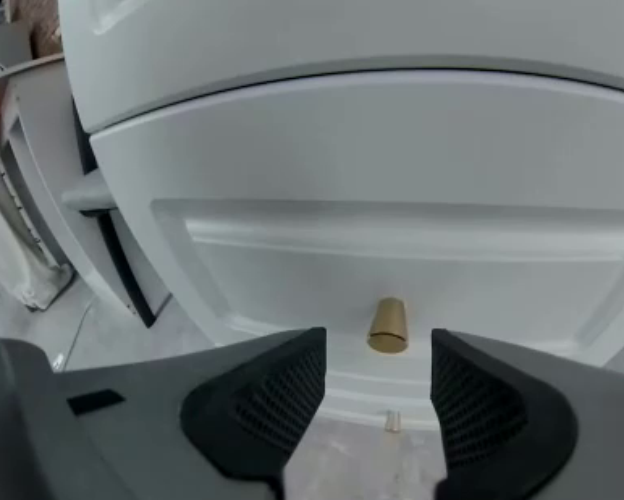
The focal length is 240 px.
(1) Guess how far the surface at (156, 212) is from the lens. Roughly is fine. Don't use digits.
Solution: fifteen centimetres
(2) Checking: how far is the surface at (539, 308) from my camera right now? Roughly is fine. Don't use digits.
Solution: ten centimetres
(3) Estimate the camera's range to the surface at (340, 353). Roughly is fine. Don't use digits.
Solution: nineteen centimetres
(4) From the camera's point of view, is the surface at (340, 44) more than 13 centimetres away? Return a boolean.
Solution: false
